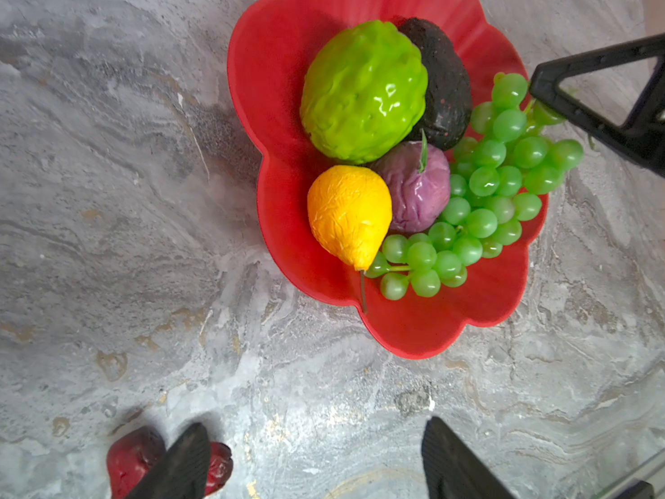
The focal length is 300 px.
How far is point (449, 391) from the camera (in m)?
0.259
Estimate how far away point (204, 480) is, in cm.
9.0
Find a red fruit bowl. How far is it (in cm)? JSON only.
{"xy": [289, 24], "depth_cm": 17.0}
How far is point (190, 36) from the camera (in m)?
0.186
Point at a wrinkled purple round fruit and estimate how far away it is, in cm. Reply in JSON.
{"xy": [418, 186], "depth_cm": 18.6}
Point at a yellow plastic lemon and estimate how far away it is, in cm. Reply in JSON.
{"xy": [349, 204], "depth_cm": 16.7}
